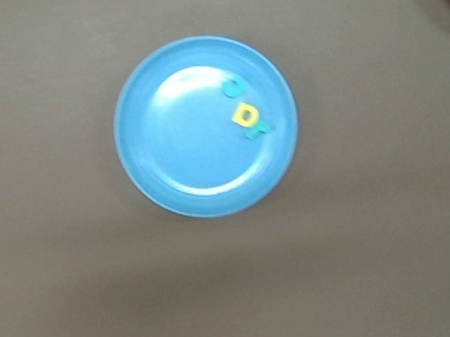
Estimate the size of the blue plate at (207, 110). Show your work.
True size ≈ 19.8 cm
Edge pixels: (115, 126), (297, 126)
Size in pixels = 297 - 115 = 182 px
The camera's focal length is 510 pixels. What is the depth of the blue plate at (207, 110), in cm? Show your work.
Distance = focal length * true size / size in pixels = 510 * 19.8 / 182 = 55.5 cm
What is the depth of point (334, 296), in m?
0.611
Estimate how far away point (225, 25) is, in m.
0.563
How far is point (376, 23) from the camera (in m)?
0.554
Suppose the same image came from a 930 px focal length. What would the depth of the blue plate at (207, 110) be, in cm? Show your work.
Distance = focal length * true size / size in pixels = 930 * 19.8 / 182 = 101.2 cm
